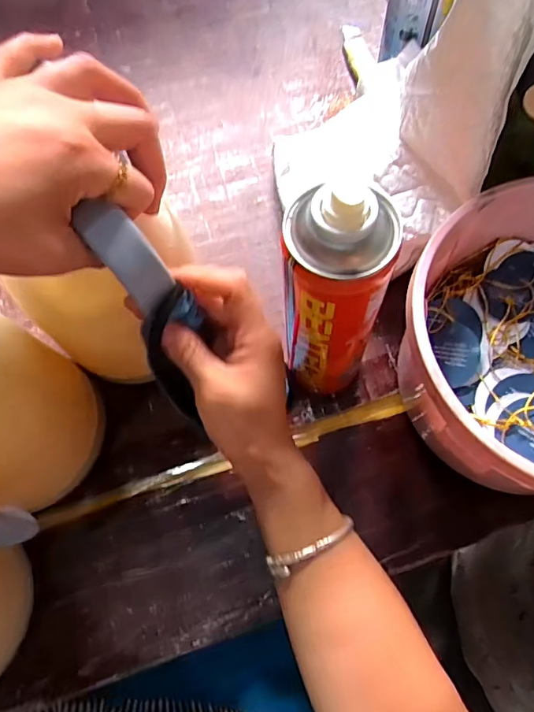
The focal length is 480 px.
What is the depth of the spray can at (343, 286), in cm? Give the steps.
Opposite edges: (343, 178), (341, 389)
Real size ~ 14.3 cm
Size in pixels = sqrt((343 - 341)**2 + (389 - 178)**2) = 211 px
Distance = focal length * real size / size in pixels = 480 * 14.3 / 211 = 32.5 cm
